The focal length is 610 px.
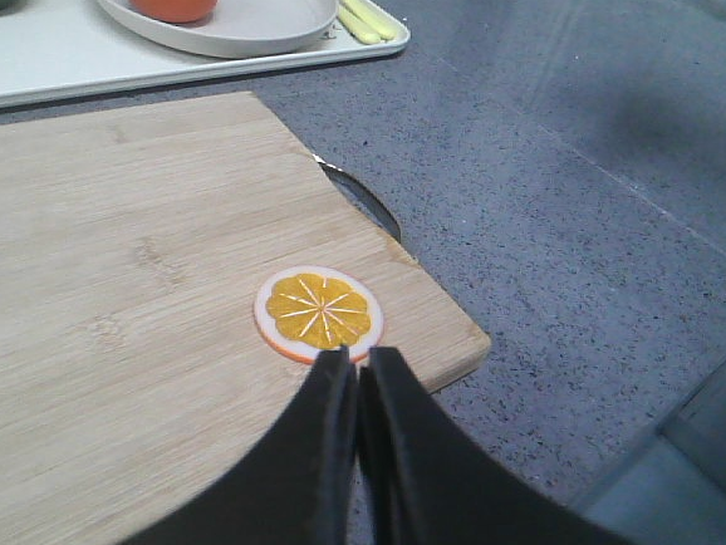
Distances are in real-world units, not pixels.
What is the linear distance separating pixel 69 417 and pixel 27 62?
0.280 meters

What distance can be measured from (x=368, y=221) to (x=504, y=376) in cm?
10.7

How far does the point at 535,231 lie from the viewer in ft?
1.270

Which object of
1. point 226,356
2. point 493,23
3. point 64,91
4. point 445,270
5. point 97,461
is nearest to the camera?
point 97,461

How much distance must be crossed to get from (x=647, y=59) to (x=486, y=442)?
53.8 cm

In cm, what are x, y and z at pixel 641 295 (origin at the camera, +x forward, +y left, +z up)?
(36.4, -16.2, -1.3)

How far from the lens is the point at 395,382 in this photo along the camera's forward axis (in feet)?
0.347

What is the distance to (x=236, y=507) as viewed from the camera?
0.069 m

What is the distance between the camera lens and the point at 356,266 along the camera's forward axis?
31.0 centimetres

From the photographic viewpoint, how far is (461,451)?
0.270 feet

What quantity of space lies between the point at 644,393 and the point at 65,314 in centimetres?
27.1

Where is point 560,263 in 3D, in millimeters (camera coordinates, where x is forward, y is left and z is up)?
(370, -118, 6)

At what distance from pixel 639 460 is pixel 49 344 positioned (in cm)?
25.7

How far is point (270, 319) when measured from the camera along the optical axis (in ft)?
0.892

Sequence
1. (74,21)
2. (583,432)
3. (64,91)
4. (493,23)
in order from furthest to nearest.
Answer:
(493,23) > (74,21) > (64,91) > (583,432)

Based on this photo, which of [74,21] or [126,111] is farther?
[74,21]

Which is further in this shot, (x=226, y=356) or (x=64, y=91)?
(x=64, y=91)

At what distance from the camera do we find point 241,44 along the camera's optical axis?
1.437ft

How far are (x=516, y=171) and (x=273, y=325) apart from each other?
0.791ft

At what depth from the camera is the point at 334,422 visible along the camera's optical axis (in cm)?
9.3

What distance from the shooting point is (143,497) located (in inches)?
8.49

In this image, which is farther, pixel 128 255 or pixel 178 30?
pixel 178 30

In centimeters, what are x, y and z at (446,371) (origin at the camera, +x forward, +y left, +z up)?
(27.9, -3.7, -4.4)
